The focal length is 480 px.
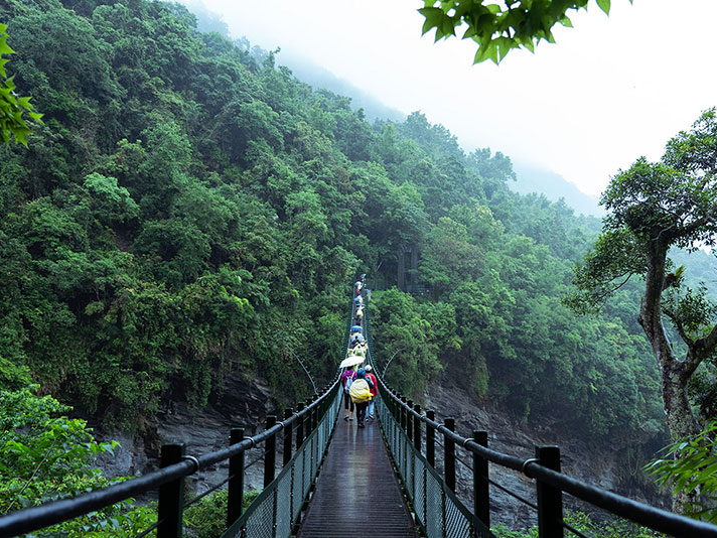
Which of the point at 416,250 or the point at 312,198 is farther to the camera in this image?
the point at 416,250

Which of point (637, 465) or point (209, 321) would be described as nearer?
point (209, 321)

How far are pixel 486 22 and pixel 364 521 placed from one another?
3.87 metres

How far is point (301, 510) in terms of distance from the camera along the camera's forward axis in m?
4.22

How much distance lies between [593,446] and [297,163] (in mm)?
23514

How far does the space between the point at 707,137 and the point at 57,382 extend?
1584 cm

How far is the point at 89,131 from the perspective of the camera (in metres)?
19.4

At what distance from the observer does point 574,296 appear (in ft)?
38.2

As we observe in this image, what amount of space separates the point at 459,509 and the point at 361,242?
2939 centimetres

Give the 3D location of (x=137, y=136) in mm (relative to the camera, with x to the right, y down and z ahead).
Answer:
(-9920, -5946, 21956)

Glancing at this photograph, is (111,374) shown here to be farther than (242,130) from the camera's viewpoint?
No

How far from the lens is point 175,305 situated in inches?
596

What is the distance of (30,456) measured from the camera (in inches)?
162

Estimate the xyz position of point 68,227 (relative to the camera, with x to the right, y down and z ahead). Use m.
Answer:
(-8.75, -1.26, 14.82)

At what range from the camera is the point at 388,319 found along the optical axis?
82.2 ft

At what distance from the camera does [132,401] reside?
13.6 m

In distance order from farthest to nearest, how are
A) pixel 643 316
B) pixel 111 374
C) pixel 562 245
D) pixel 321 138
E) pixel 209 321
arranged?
pixel 562 245, pixel 321 138, pixel 209 321, pixel 111 374, pixel 643 316

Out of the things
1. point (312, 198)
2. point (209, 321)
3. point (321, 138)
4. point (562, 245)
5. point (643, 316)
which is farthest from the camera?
point (562, 245)

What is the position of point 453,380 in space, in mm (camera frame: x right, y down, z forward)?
(5057, 5909, 25545)

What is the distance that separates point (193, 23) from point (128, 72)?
20744 millimetres

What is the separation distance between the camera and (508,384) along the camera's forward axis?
27.3 m

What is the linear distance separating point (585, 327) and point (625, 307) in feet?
25.6

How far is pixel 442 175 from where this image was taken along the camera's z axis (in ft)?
142
